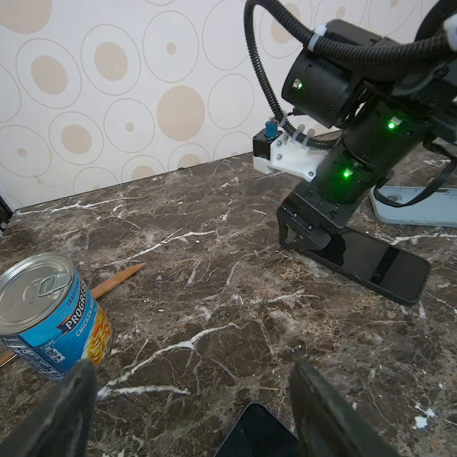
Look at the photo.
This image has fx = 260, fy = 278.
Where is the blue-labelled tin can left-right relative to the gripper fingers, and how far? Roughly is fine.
Left: 0.13 meters.
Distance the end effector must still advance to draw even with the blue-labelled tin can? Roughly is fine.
0.11 meters.
